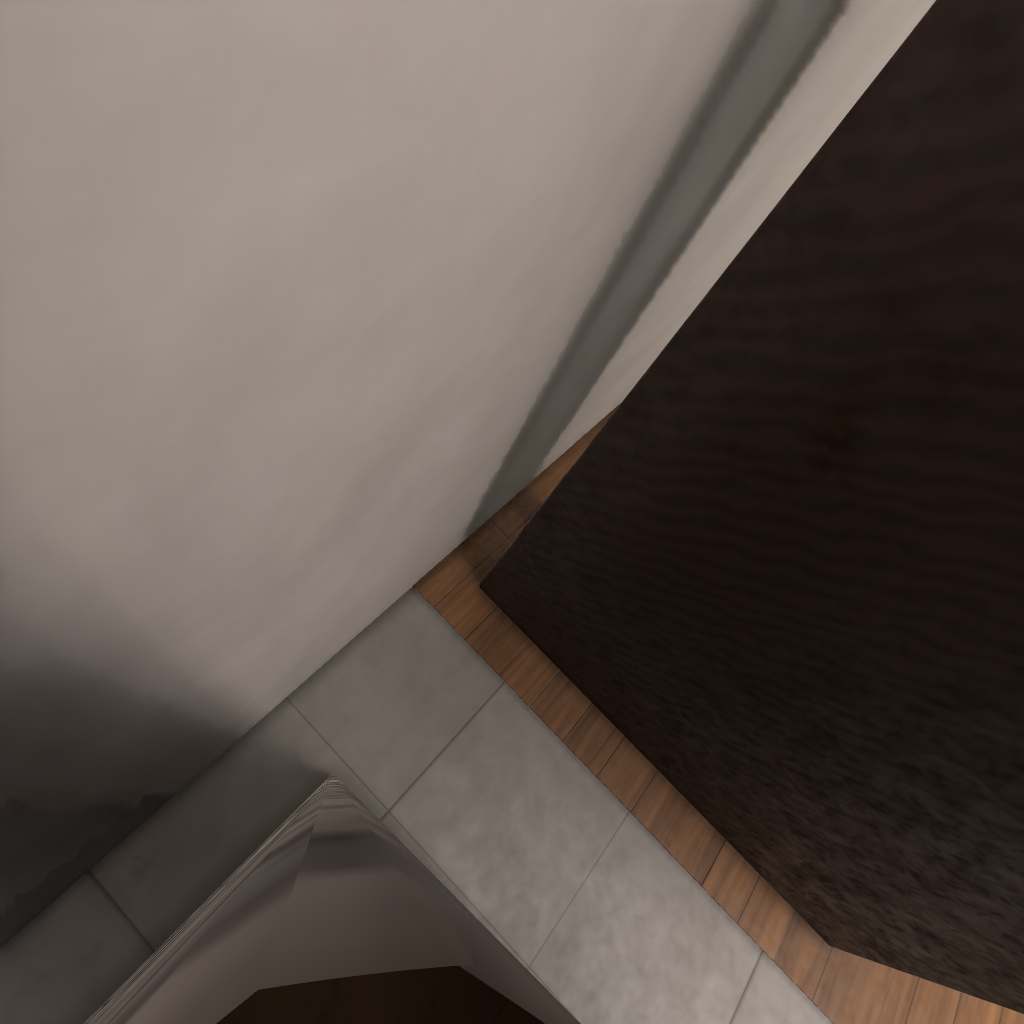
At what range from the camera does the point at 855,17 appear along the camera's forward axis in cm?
68.2

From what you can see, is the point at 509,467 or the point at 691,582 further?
the point at 509,467

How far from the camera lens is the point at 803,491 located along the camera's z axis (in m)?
0.658

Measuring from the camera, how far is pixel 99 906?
1.051m

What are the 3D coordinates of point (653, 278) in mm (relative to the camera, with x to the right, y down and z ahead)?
(234, -386, 912)

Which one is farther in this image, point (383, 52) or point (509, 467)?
point (509, 467)

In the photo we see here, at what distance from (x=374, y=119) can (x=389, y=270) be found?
10.1cm

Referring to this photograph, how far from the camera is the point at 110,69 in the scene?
6.65 inches

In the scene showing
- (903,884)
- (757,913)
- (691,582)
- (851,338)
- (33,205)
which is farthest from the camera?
(757,913)

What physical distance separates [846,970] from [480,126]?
76.16 inches

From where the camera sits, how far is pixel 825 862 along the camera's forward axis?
1154 millimetres

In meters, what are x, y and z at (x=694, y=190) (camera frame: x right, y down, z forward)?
(0.237, -0.417, 0.717)

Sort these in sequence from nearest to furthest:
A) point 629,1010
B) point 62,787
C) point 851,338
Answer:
point 851,338, point 62,787, point 629,1010

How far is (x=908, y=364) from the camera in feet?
1.657

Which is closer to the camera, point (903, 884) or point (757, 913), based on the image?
point (903, 884)

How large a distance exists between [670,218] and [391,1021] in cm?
152.2

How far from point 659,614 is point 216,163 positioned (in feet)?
3.103

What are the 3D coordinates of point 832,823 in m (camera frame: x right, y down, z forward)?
(0.608, 0.591, 1.047)

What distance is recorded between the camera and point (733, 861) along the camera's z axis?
4.637ft

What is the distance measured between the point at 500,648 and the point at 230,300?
1290 millimetres

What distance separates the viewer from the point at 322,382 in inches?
15.39

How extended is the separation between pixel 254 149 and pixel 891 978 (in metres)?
2.079

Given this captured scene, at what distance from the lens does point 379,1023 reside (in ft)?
3.595
